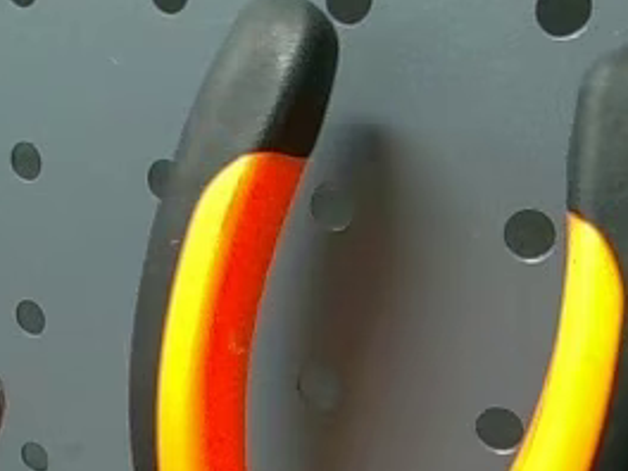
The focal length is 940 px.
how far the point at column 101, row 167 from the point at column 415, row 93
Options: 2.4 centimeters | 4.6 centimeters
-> 4.6 centimeters
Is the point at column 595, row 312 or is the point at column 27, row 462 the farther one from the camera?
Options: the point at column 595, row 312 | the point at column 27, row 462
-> the point at column 27, row 462
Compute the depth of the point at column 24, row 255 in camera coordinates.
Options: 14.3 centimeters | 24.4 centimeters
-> 14.3 centimeters
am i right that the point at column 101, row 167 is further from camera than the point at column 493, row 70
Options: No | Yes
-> Yes
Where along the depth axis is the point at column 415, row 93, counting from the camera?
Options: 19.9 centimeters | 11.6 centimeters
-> 11.6 centimeters
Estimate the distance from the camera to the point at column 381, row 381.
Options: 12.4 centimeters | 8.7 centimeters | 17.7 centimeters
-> 12.4 centimeters
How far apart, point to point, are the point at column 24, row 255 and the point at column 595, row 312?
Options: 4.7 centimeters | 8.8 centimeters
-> 8.8 centimeters
